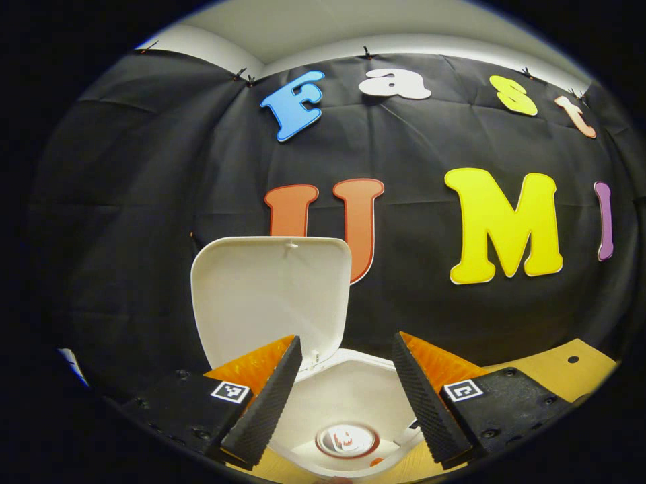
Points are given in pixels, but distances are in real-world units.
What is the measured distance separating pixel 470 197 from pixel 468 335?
38.5cm

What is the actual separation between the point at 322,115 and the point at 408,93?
0.288m

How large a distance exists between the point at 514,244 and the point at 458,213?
0.565 ft

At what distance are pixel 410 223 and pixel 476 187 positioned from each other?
0.197 m

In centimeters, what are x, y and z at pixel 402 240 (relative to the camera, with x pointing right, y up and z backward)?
(17.8, 0.3, -45.8)

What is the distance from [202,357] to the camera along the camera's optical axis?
1.739 ft

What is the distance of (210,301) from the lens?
0.146 metres

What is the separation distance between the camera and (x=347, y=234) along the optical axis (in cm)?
50.2

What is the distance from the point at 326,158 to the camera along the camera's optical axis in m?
0.549

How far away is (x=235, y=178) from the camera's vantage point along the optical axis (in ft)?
2.011

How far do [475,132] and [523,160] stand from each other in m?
0.168

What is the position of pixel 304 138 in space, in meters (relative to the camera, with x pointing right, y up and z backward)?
(-0.065, 0.351, -0.578)

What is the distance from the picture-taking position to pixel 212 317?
14.7cm

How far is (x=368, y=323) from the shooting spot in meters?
0.472

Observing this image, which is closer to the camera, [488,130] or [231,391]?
[231,391]

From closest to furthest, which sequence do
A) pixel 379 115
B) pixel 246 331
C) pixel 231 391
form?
pixel 231 391, pixel 246 331, pixel 379 115

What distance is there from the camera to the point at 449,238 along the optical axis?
0.420 metres

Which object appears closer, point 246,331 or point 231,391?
point 231,391

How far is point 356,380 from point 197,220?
0.667 m

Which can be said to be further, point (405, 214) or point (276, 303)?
point (405, 214)

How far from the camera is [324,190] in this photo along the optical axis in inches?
21.14

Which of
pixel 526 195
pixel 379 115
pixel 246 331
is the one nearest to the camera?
pixel 246 331

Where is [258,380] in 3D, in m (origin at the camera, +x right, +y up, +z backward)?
(-0.034, -0.074, -0.080)
